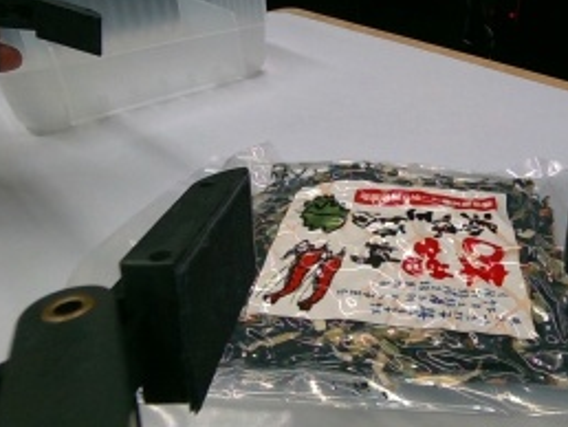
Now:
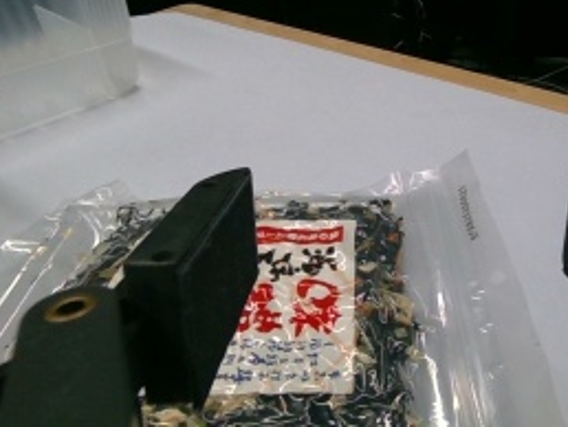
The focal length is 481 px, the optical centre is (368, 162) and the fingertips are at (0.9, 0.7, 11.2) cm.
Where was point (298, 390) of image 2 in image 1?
[481, 330]
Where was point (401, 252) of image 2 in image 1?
[554, 225]
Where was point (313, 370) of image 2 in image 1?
[493, 316]
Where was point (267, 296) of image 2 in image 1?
[433, 248]
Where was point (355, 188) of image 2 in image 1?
[489, 170]
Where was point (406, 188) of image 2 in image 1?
[545, 172]
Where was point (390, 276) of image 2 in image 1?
[549, 244]
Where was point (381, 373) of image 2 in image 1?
[560, 324]
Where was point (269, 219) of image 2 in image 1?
[420, 185]
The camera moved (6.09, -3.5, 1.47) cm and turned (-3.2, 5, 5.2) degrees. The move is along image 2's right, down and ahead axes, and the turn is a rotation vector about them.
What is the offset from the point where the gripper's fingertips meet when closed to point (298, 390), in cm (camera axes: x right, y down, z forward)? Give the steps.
Same point in image 1: (481, 330)
Lens distortion: small
Without the rotation = (481, 330) rotated by (3.2, -5, -5.2) degrees = (449, 289)
Disparity in x = 449 - 298 = 151 px
Pixels from centre = 449 - 368 = 81 px
Depth = (focal length × move right - pixels from centre × move ahead) / disparity = (481 × 6.09 - 81 × 1.47) / 151 = (2929.29 - 119.07) / 151 = 2810.22 / 151 = 18.6 cm
Right of the camera = (x - centre x) × depth / focal length = (298 - 368) × 18.6 / 481 = -2.7 cm
Down from the camera = (y - centre y) × depth / focal length = (390 - 162) × 18.6 / 481 = 8.8 cm
From the fingertips = (right, down, depth) - fingertips = (-2.7, 8.8, 18.6) - (0.9, 0.7, 11.2) = (-3.6, 8.1, 7.4) cm
Between the fingers? no
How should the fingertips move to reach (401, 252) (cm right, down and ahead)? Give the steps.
Same point in image 1: (554, 225)
Lens distortion: small
Without the rotation = (554, 225) rotated by (3.2, -5, -5.2) degrees = (510, 182)
Disparity in x = 510 - 401 = 109 px
Pixels from centre = 510 - 368 = 142 px
Depth = (focal length × move right - pixels from centre × move ahead) / disparity = (481 × 6.09 - 142 × 1.47) / 109 = (2929.29 - 208.74) / 109 = 2720.55 / 109 = 25.0 cm
Right of the camera = (x - centre x) × depth / focal length = (401 - 368) × 25.0 / 481 = 1.7 cm
Down from the camera = (y - centre y) × depth / focal length = (252 - 162) × 25.0 / 481 = 4.7 cm
From the fingertips = (right, down, depth) - fingertips = (1.7, 4.7, 25.0) - (0.9, 0.7, 11.2) = (0.8, 4.0, 13.8) cm
Between the fingers? no
